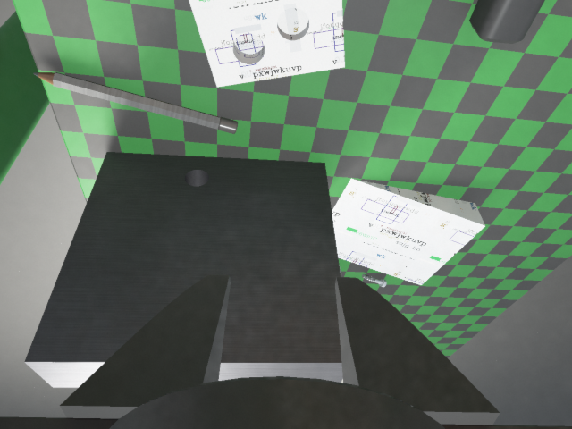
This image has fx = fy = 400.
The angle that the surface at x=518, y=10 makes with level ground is 0°.
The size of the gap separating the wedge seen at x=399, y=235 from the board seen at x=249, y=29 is 12 centimeters.
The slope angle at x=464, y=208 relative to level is 90°.
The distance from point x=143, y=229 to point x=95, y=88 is 10 centimeters.
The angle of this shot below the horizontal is 40°.
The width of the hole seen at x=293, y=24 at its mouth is 2 centimeters.
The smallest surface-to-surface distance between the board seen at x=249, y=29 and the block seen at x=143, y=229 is 7 centimeters.
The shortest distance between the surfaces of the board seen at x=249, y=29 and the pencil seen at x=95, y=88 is 3 centimeters.
